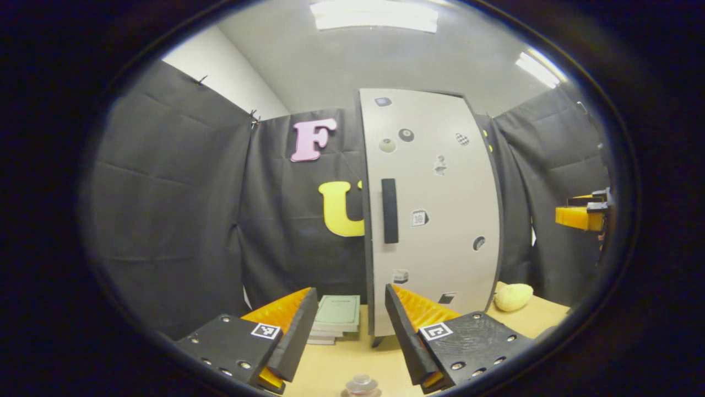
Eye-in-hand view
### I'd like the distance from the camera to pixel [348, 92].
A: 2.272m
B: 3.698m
A

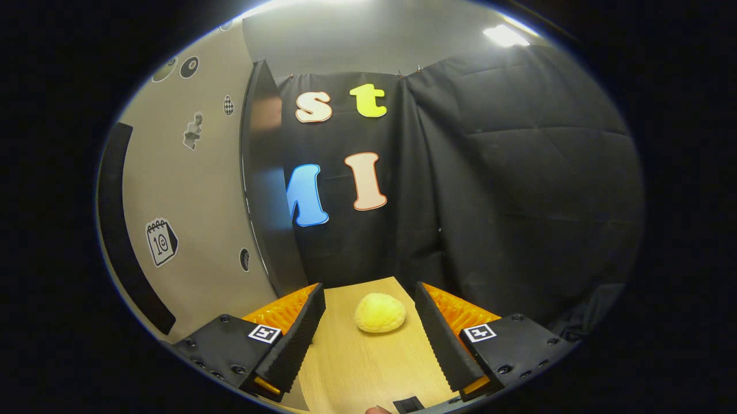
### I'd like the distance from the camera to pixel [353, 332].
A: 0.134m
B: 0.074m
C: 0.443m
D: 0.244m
C

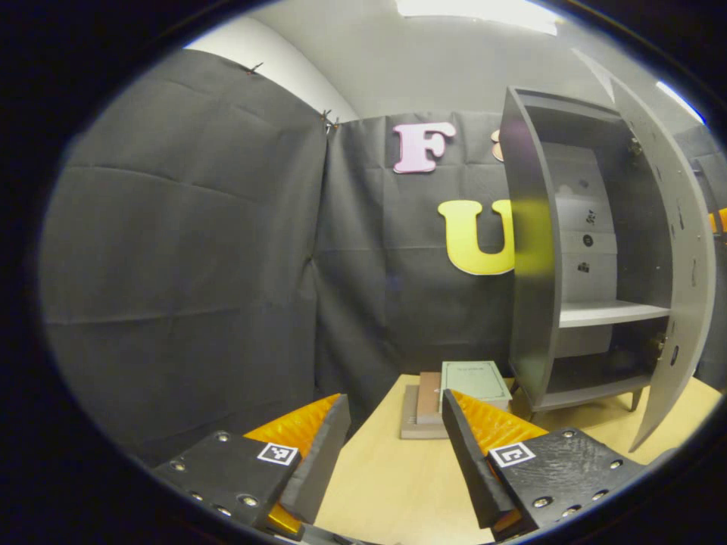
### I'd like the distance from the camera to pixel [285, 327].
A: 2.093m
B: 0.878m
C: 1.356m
B

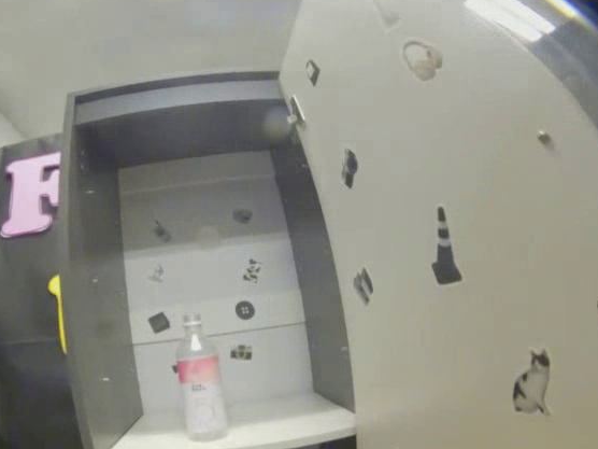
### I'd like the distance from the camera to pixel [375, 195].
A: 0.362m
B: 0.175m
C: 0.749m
A

